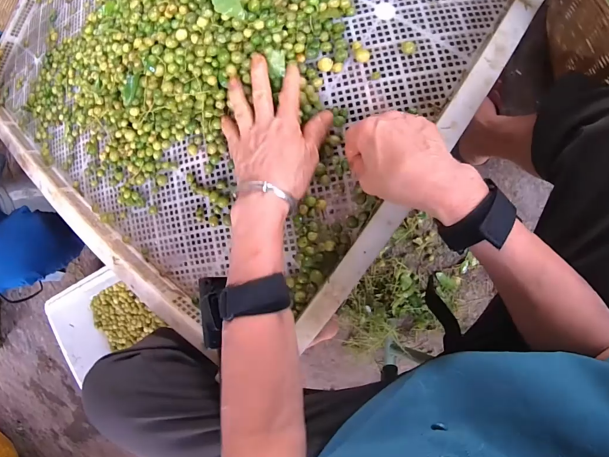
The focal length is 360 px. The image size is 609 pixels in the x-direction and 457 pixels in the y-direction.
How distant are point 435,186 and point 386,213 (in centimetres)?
9.6

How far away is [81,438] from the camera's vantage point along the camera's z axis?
101.5 centimetres

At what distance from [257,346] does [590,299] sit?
271 mm

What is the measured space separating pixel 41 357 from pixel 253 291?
1299 mm

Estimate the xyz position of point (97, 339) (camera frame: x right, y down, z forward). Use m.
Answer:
(-0.560, 0.300, 0.830)

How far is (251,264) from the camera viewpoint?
0.302m

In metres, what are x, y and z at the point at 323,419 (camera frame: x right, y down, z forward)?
(0.020, 0.204, 0.350)

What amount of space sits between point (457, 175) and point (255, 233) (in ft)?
0.555

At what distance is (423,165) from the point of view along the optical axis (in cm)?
24.8

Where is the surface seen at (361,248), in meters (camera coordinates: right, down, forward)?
(0.055, 0.020, 0.346)

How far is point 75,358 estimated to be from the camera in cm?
74.1

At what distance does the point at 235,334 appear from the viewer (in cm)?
28.7

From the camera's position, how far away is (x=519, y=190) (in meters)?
0.598

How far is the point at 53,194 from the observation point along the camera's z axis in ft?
1.448

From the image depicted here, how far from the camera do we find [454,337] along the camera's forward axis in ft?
1.161

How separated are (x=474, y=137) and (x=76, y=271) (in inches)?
41.99

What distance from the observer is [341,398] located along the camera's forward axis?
36.8 cm
